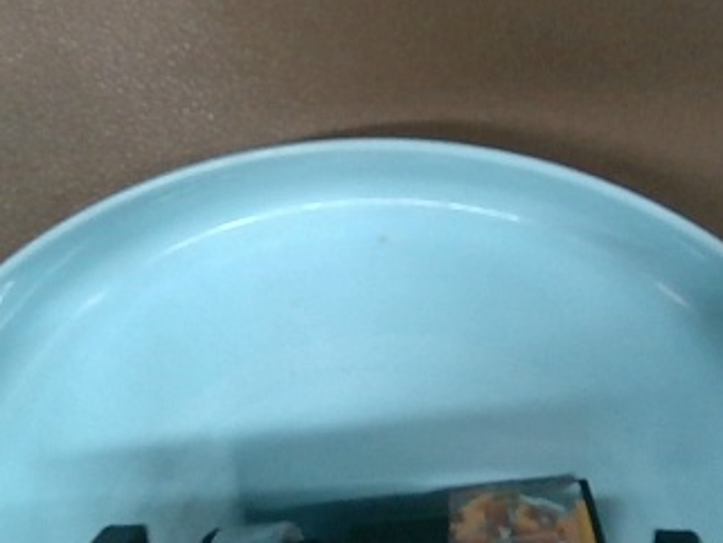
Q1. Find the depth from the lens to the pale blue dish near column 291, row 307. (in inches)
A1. 5.8

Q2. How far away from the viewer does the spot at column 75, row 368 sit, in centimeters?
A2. 15.1

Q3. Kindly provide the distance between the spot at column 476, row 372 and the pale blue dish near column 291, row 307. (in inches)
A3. 1.3

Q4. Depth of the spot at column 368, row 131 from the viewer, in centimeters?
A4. 14.4

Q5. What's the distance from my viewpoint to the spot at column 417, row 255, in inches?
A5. 5.5

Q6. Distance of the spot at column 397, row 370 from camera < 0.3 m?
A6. yes

